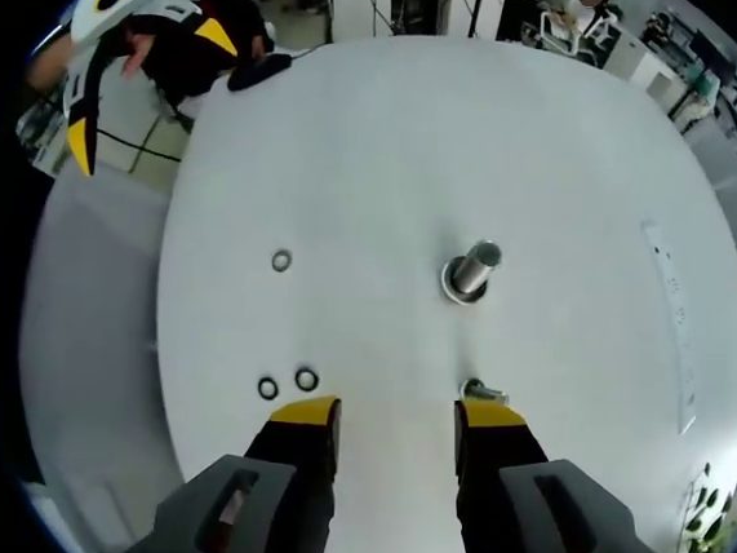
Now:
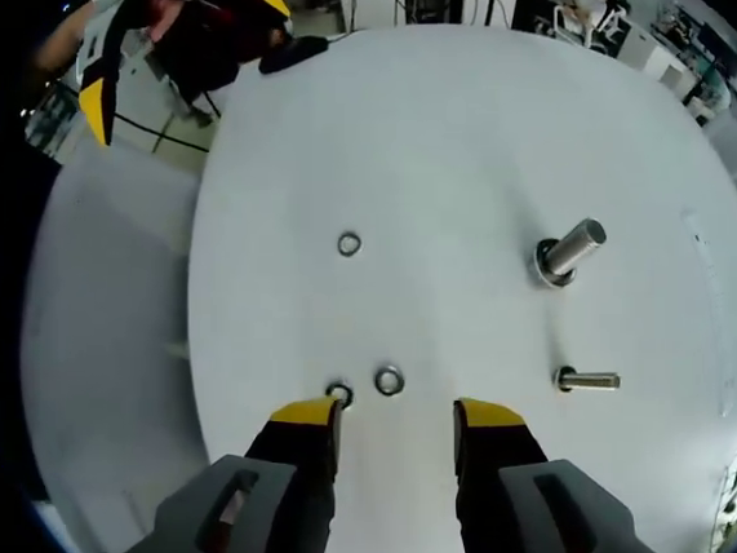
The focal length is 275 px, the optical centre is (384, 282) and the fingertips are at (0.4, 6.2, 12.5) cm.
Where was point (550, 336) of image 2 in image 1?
[459, 350]
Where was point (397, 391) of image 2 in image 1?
[314, 387]
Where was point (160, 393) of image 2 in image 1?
[135, 386]
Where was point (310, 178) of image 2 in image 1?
[257, 200]
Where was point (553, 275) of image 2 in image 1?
[461, 293]
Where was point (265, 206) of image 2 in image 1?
[219, 224]
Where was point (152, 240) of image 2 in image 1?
[132, 249]
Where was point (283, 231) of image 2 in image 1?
[231, 248]
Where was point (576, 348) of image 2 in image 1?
[486, 361]
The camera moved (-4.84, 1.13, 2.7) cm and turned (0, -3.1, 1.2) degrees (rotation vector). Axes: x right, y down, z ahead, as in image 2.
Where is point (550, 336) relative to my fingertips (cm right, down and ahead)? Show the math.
In image 1: (459, 350)
Lens distortion: too large to triangulate
Depth ~ 16.3 cm
Right of the camera ~ 11.5 cm
Down from the camera ~ 3.7 cm
Offset = (right, down, depth) - fingertips = (11.5, 3.7, 16.3) - (0.4, 6.2, 12.5) = (11.1, -2.5, 3.8) cm
Between the fingers? no
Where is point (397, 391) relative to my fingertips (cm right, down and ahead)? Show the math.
In image 1: (314, 387)
Lens distortion: too large to triangulate
Depth ~ 16.2 cm
Right of the camera ~ 0.8 cm
Down from the camera ~ 6.8 cm
Offset = (right, down, depth) - fingertips = (0.8, 6.8, 16.2) - (0.4, 6.2, 12.5) = (0.4, 0.6, 3.7) cm
Between the fingers? no
